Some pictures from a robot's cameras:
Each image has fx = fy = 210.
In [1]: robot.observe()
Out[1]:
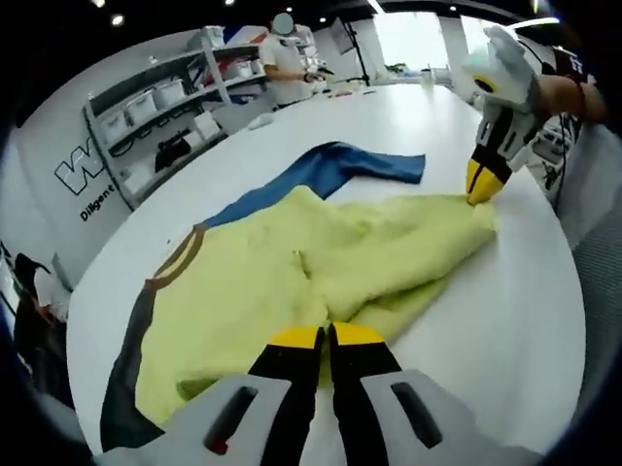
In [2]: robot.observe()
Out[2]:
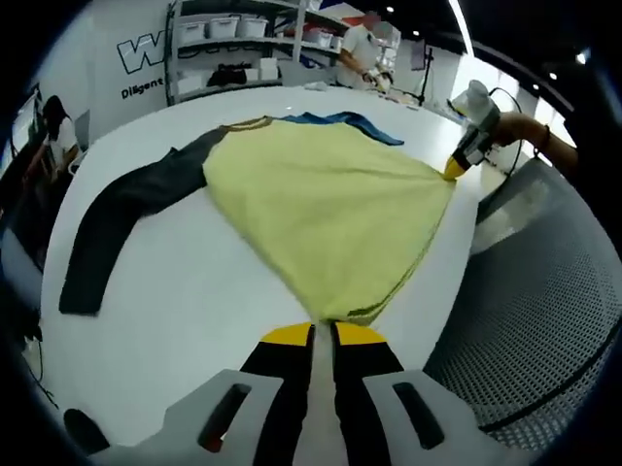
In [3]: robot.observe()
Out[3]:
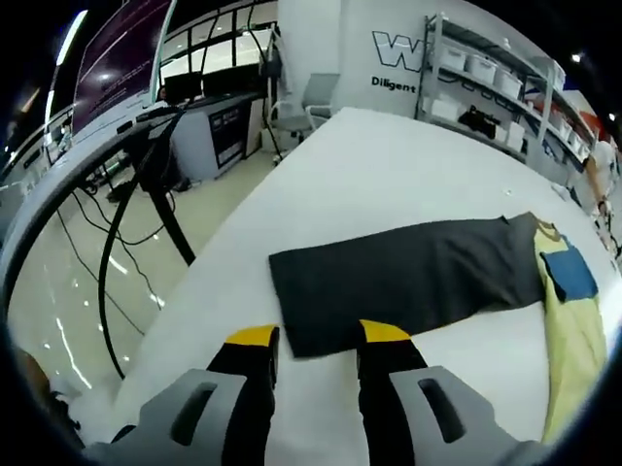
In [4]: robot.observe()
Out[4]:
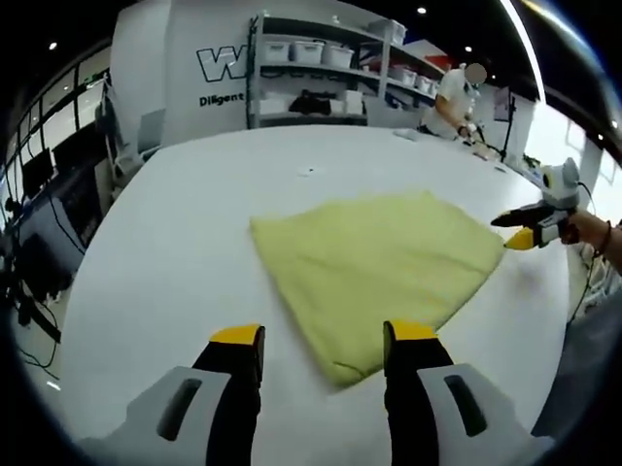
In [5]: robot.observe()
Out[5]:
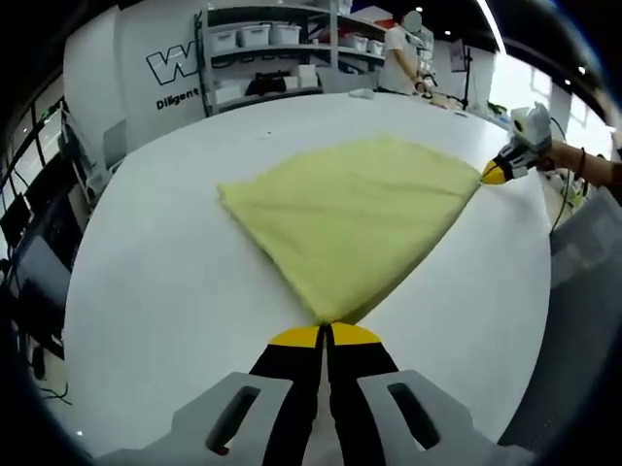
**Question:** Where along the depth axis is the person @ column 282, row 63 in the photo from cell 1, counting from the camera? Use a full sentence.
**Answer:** The range from the camera to the person @ column 282, row 63 in the photo from cell 1 is 43.9 inches.

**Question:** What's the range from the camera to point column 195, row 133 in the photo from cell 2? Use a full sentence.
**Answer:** The camera's distance to point column 195, row 133 in the photo from cell 2 comes out to 14.4 inches.

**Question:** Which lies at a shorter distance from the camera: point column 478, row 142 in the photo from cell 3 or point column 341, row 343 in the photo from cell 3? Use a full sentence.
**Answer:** Of the two, point column 478, row 142 in the photo from cell 3 and point column 341, row 343 in the photo from cell 3, the one nearest the camera is point column 341, row 343 in the photo from cell 3.

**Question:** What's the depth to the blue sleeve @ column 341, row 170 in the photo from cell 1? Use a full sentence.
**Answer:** The blue sleeve @ column 341, row 170 in the photo from cell 1 sits 11.8 inches from the camera.

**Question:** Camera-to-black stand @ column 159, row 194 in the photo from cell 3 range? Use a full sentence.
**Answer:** From the lens, the black stand @ column 159, row 194 in the photo from cell 3 is about 12.8 inches away.

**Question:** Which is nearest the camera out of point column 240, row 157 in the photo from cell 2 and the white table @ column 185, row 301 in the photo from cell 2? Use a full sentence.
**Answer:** Point column 240, row 157 in the photo from cell 2 and the white table @ column 185, row 301 in the photo from cell 2 differ in depth, and the closer of them is the white table @ column 185, row 301 in the photo from cell 2.

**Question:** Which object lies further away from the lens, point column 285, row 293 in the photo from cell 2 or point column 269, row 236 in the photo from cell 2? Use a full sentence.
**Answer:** Looking at point column 285, row 293 in the photo from cell 2 and point column 269, row 236 in the photo from cell 2, the one further back is point column 269, row 236 in the photo from cell 2.

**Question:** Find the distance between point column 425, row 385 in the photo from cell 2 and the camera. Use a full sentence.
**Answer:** The estimated depth of point column 425, row 385 in the photo from cell 2 from the camera is 1.9 inches.

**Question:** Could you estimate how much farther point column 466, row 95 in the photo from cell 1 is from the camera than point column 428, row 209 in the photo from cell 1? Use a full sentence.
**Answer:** The depth of point column 466, row 95 in the photo from cell 1 exceeds that of point column 428, row 209 in the photo from cell 1 by 99.7 inches.

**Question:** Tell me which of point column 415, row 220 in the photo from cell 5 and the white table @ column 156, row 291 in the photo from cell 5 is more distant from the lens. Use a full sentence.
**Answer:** Checking point column 415, row 220 in the photo from cell 5 against the white table @ column 156, row 291 in the photo from cell 5, the farther from the camera turns out to be point column 415, row 220 in the photo from cell 5.

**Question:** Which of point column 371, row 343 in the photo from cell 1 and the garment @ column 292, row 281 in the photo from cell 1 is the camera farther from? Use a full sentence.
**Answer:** Depth comparison of point column 371, row 343 in the photo from cell 1 and the garment @ column 292, row 281 in the photo from cell 1: the farther is the garment @ column 292, row 281 in the photo from cell 1.

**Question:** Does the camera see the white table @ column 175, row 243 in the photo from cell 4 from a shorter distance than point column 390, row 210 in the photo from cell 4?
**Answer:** Yep.

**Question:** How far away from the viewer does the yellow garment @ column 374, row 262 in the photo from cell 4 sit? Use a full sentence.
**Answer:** The camera's distance to the yellow garment @ column 374, row 262 in the photo from cell 4 comes out to 8.6 inches.

